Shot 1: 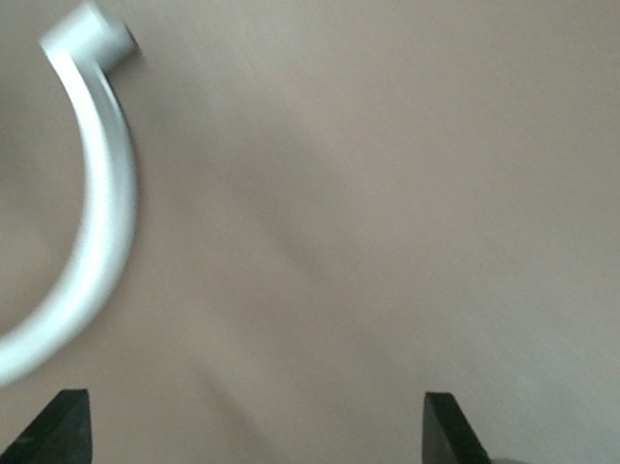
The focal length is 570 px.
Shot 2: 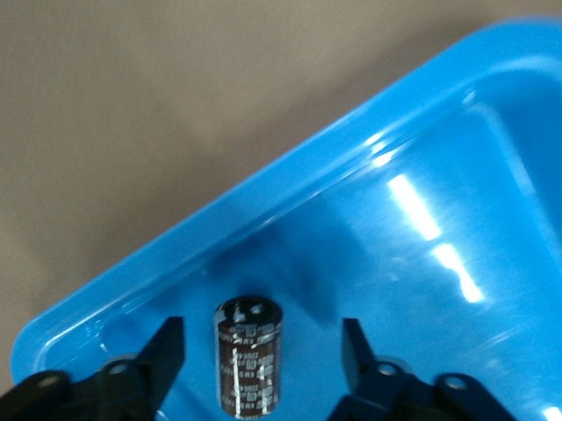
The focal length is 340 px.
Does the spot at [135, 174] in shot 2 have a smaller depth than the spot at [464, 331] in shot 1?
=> Yes
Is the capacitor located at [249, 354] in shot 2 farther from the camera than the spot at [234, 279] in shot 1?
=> No
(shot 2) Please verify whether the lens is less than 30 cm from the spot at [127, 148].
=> Yes
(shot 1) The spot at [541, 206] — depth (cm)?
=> 22.1
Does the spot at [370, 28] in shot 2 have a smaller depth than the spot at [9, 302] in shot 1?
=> Yes
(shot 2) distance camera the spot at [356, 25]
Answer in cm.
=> 12.8
